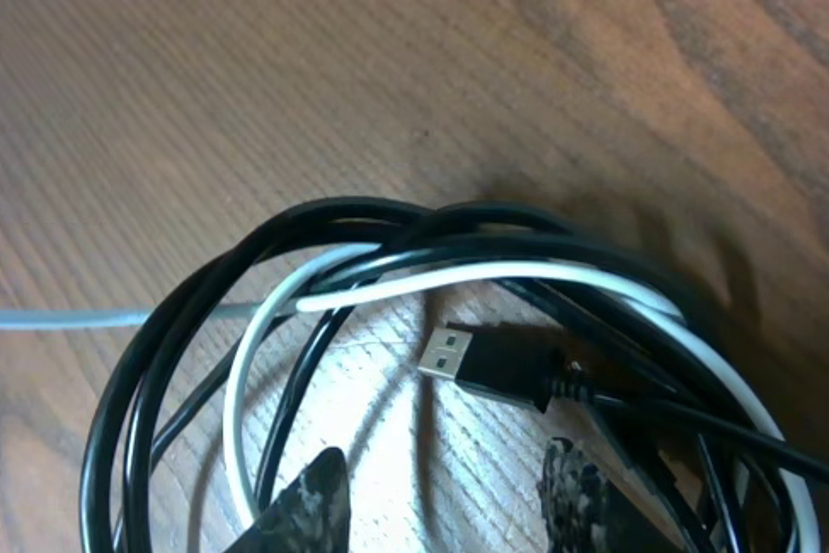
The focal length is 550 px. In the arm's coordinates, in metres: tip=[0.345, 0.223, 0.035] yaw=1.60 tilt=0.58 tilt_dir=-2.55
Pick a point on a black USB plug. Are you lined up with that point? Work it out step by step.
Black USB plug: pixel (503, 364)
Going straight down, the gripper lands at: (493, 452)
Gap right in the picture: about 0.005 m
Gap up in the picture: about 0.022 m
Picture right, in the arm's axes = (cos(yaw), sin(yaw)) = (cos(1.60), sin(1.60)) = (-0.029, 1.000)
Picture up, in the arm's axes = (-sin(yaw), cos(yaw)) = (-1.000, -0.029)
Move = gap right * picture right + gap up * picture up = 0.005 * (-0.029, 1.000) + 0.022 * (-1.000, -0.029) = (-0.022, 0.004) m
Target = tip + move = (0.345, 0.223) + (-0.022, 0.004) = (0.323, 0.227) m
Distance to move = sqrt((-0.022)^2 + 0.004^2) = 0.022 m
Lined up (within 0.02 m)? 0.022 >= 0.02, so no
